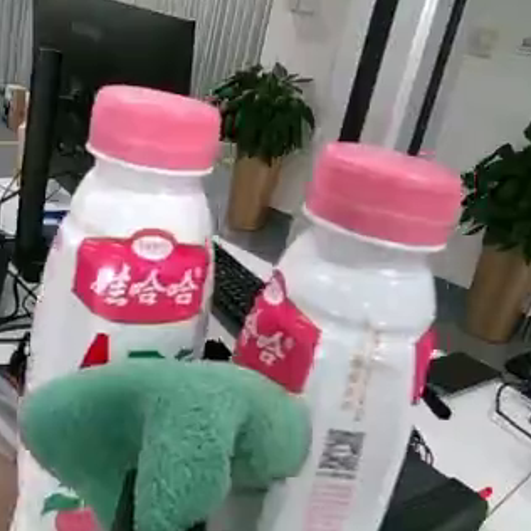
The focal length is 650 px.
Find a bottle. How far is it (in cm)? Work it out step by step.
Location: (345, 310)
Edges: (238, 341), (416, 379)
Span in pixels = √((416 - 238)² + (379 - 341)²) = 182 px
Physical span ≈ 5.0 cm
Distance from the camera = focal length · physical span / span in pixels = 650 · 5.0 / 182 = 17.9 cm
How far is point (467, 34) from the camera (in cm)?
25.0
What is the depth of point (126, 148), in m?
0.192
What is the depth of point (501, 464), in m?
0.782
